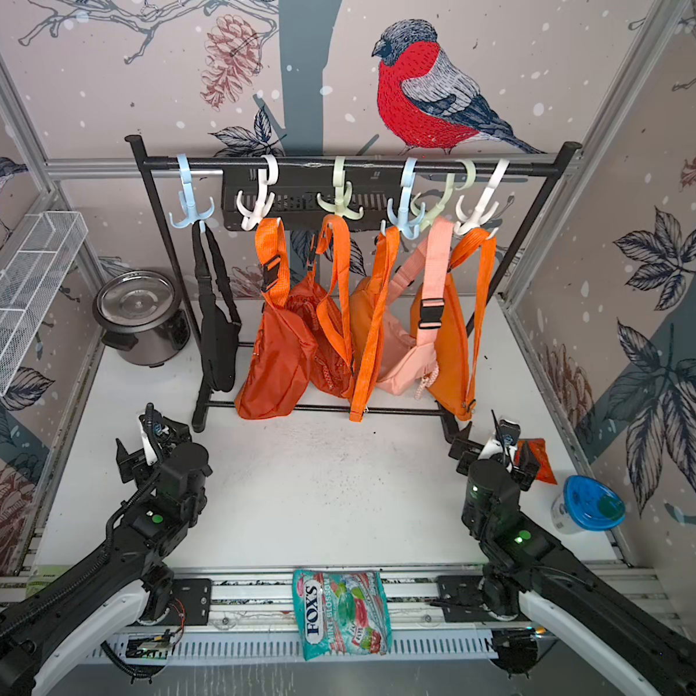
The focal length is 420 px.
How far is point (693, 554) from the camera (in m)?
0.687
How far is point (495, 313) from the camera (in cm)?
120.5
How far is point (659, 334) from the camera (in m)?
0.736
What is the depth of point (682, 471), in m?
0.701
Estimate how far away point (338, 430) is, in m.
0.967
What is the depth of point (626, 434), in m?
0.827
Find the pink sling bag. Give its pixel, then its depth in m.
(410, 367), 0.859 m
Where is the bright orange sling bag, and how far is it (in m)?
(454, 378), 0.899 m
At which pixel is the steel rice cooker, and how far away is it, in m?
(144, 305), 1.022 m
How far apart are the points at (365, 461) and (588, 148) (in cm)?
82.9
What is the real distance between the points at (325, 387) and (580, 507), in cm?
52.5
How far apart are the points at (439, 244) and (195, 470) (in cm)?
53.5
